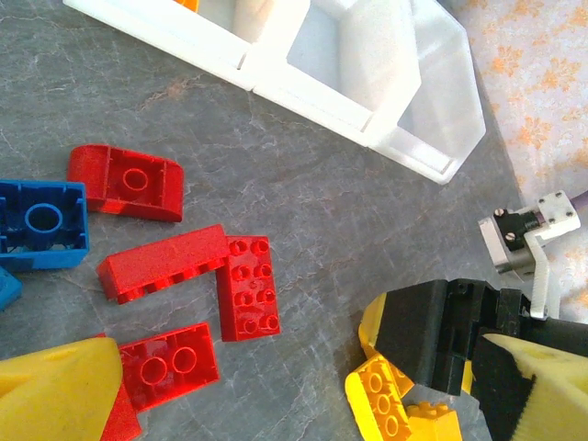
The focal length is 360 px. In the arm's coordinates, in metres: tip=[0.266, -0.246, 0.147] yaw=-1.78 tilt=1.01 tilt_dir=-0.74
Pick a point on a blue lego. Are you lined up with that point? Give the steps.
Blue lego: pixel (41, 225)
Spot straight below the gripper: (151, 359)
Error right in the picture ≈ -0.059 m
Error up in the picture ≈ 0.055 m
Picture right, in the arm's axes = (cos(yaw), sin(yaw)) = (cos(-1.78), sin(-1.78)) = (-0.208, -0.978)
Picture up, in the arm's axes = (-sin(yaw), cos(yaw)) = (0.978, -0.208)
Move = error right × picture right + error up × picture up = -0.059 × (-0.208, -0.978) + 0.055 × (0.978, -0.208) = (0.066, 0.046) m
Target = tip + move = (0.266, -0.246) + (0.066, 0.046) = (0.332, -0.200) m
Length of the move = √(0.066² + 0.046²) = 0.080 m
Lined up (within 0.02 m)? 0.080 ≥ 0.02, so no
